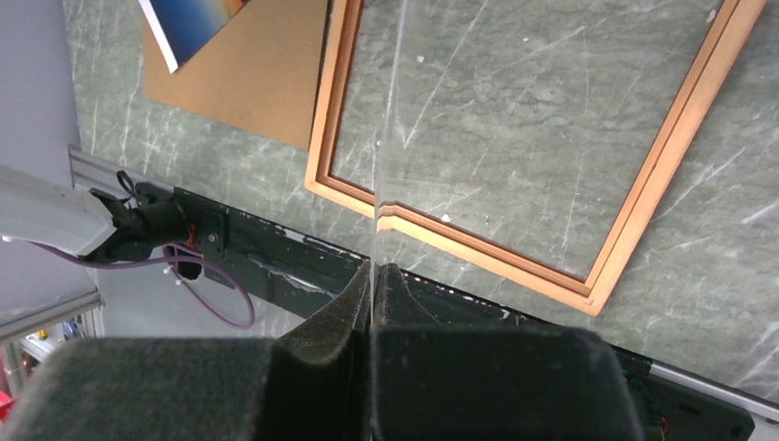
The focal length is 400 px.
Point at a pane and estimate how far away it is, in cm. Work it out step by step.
Pixel: (536, 83)
Opposite edges: (401, 42), (652, 141)
Apparent size = sqrt((652 - 401)^2 + (141 - 42)^2) = 270 px
True size ≈ 24.2 cm
Distance from the camera = focal length * true size / apparent size = 400 * 24.2 / 270 = 35.9 cm
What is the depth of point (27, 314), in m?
0.711
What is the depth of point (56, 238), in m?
0.424
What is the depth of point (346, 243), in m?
0.482
